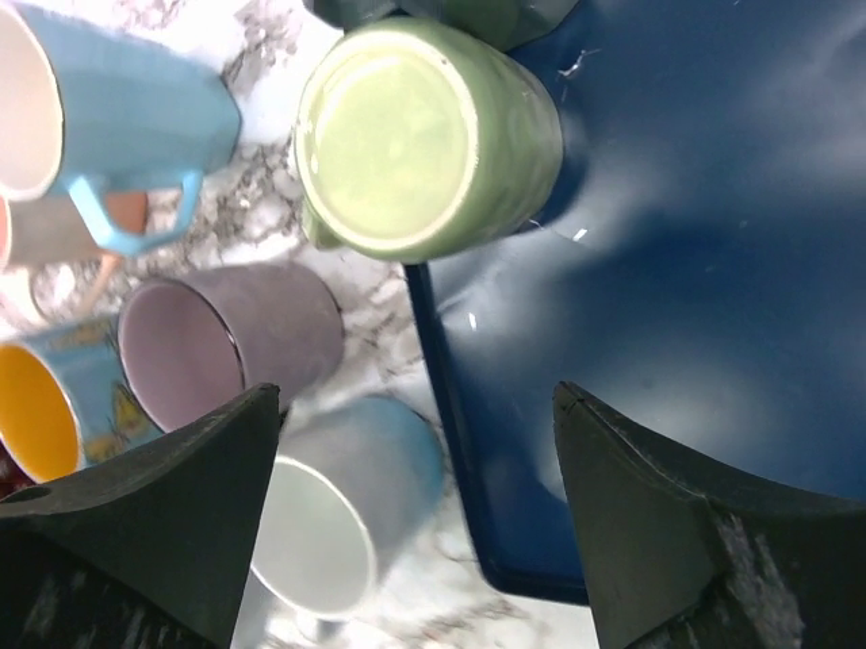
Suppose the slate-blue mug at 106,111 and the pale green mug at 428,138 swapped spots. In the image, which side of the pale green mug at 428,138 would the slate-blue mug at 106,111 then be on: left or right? right
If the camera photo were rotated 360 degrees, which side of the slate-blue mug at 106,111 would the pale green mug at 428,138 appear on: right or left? right
